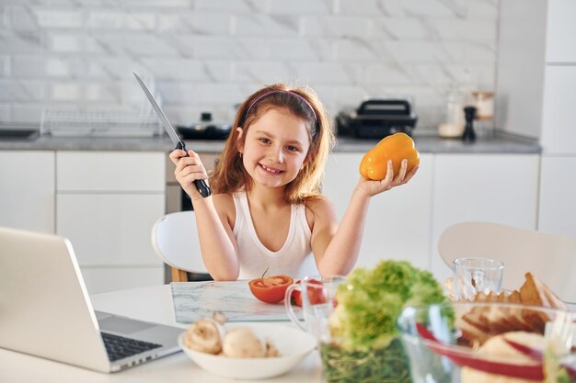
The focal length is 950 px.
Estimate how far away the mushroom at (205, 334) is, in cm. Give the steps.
Endpoints: (183, 336), (222, 336)
Actual size ≈ 5.8 cm
Size in the image = 222 − 183 = 39 px
Distance = focal length × actual size ÷ size in the image = 950 × 5.8 ÷ 39 = 141.3 cm
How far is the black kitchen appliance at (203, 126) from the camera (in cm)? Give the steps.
Endpoints: (176, 127), (231, 128)
Actual size ≈ 23.2 cm
Size in the image = √((231 − 176)² + (128 − 127)²) = 55 px
Distance = focal length × actual size ÷ size in the image = 950 × 23.2 ÷ 55 = 400.7 cm
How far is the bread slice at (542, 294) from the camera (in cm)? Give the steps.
Endpoints: (525, 274), (566, 309)
Actual size ≈ 9.0 cm
Size in the image = √((566 − 525)² + (309 − 274)²) = 54 px
Distance = focal length × actual size ÷ size in the image = 950 × 9.0 ÷ 54 = 158.3 cm
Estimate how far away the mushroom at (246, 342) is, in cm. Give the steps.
Endpoints: (222, 344), (264, 344)
Actual size ≈ 6.2 cm
Size in the image = 264 − 222 = 42 px
Distance = focal length × actual size ÷ size in the image = 950 × 6.2 ÷ 42 = 140.2 cm
